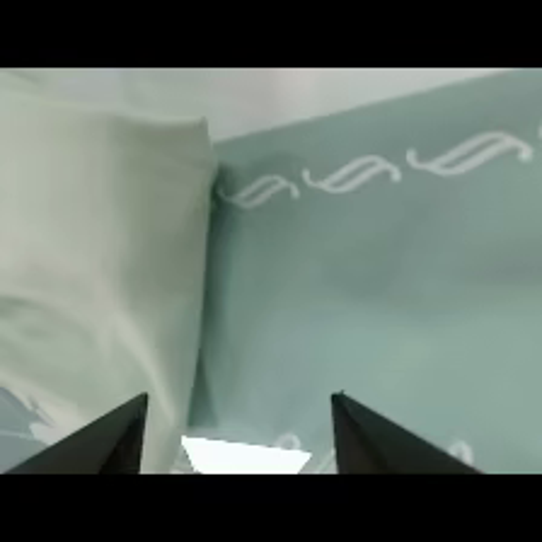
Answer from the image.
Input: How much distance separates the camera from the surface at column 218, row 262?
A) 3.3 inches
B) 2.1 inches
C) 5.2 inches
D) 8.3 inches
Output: D) 8.3 inches
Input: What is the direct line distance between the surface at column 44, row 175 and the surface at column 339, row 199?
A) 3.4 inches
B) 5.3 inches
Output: B) 5.3 inches
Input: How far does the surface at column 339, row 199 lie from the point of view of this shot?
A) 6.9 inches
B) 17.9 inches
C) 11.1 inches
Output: A) 6.9 inches
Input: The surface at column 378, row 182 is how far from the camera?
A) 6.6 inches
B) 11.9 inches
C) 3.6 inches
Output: A) 6.6 inches
